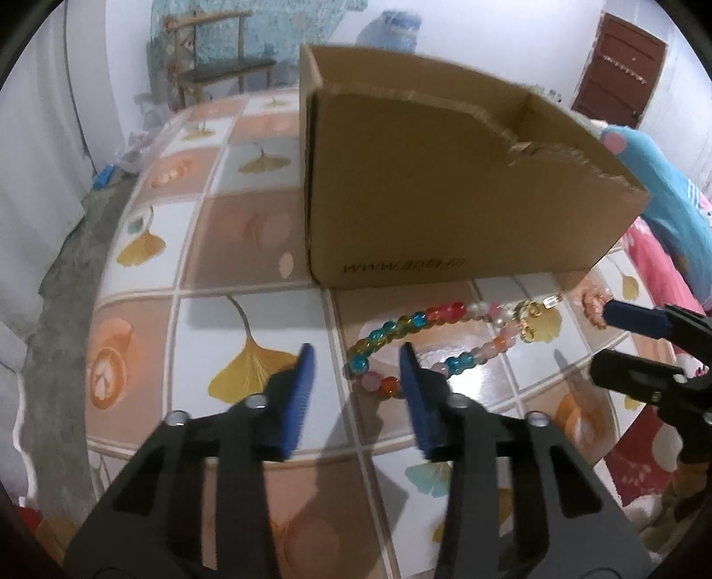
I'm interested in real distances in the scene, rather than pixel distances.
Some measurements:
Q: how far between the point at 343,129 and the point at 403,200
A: I get 42 mm.
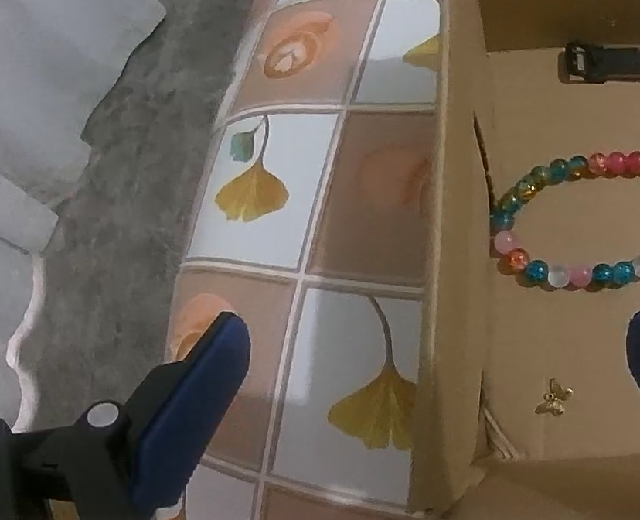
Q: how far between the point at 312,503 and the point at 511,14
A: I get 257 mm.
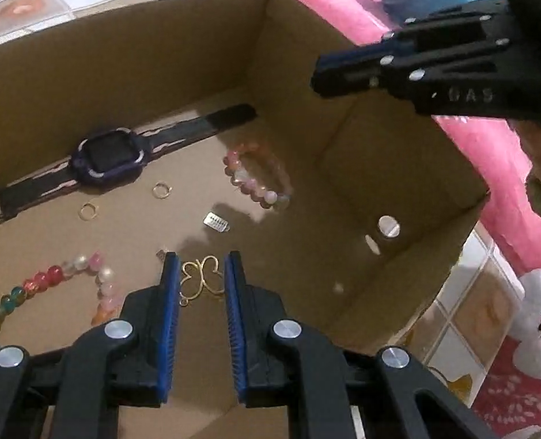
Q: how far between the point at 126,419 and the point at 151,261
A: I get 104 mm.
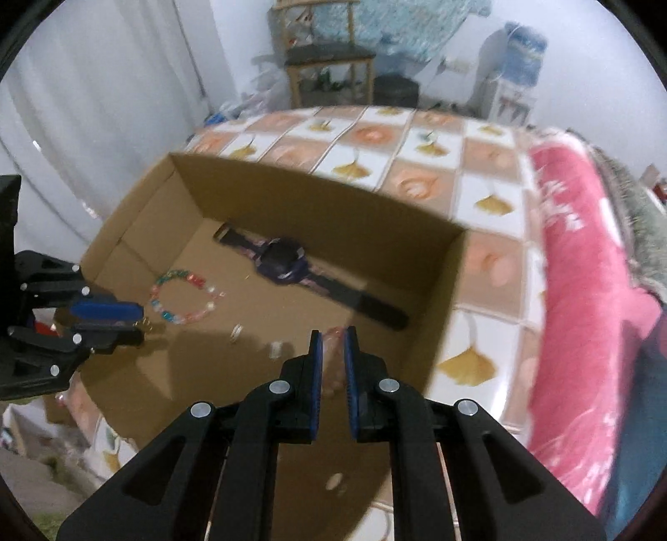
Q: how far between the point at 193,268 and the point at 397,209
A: I get 240 mm.
